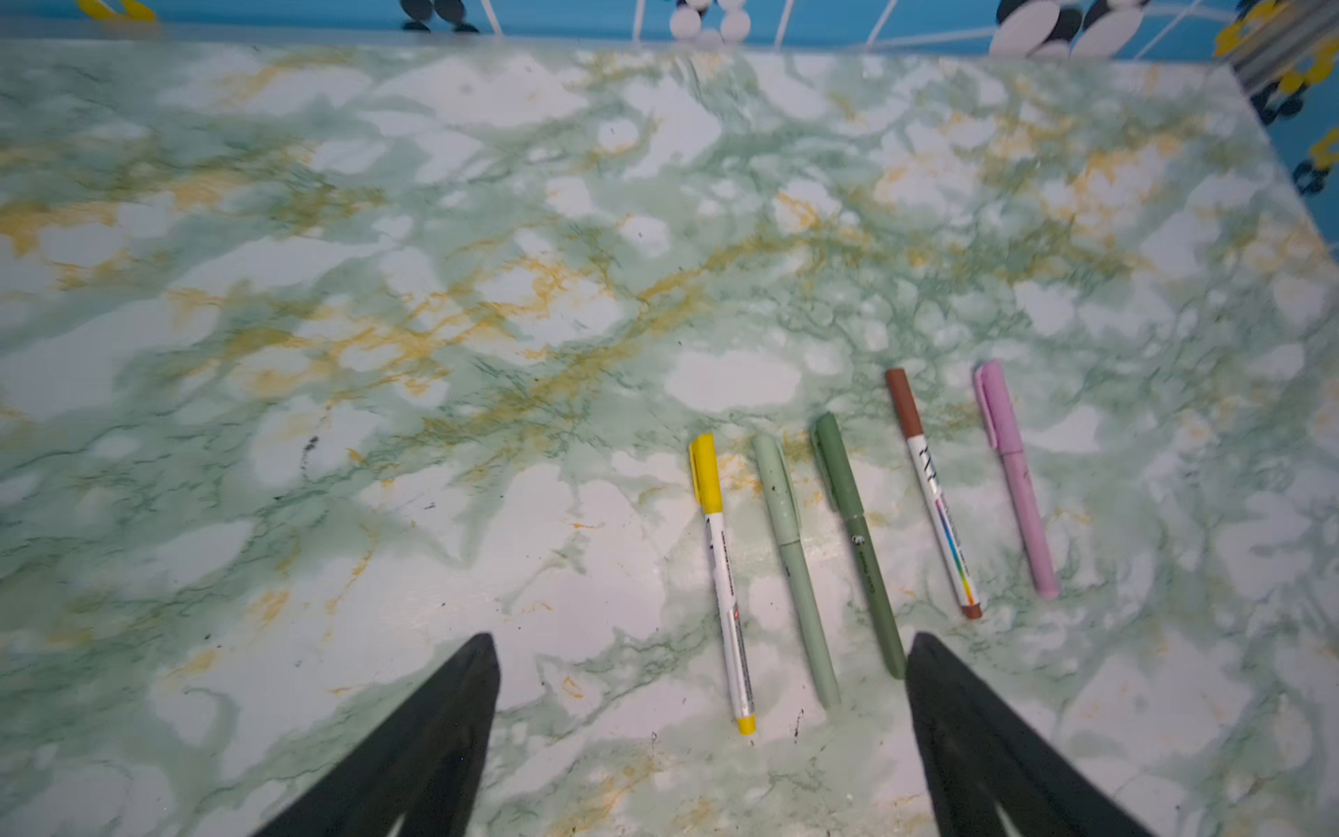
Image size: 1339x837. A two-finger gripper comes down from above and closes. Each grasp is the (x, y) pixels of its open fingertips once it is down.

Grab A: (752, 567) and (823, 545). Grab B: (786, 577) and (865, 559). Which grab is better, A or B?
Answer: A

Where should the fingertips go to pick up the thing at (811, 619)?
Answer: [[762, 573], [817, 557]]

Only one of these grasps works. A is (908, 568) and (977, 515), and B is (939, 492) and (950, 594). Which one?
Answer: A

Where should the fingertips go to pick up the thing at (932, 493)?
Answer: [[891, 508], [962, 476]]

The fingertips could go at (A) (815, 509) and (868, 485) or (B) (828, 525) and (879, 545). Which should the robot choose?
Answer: A

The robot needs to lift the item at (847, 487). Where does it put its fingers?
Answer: [[829, 544], [878, 527]]

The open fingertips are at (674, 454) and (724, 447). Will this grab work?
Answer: No

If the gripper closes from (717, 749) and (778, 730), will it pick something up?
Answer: No

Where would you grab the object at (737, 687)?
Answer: [[691, 582], [748, 571]]

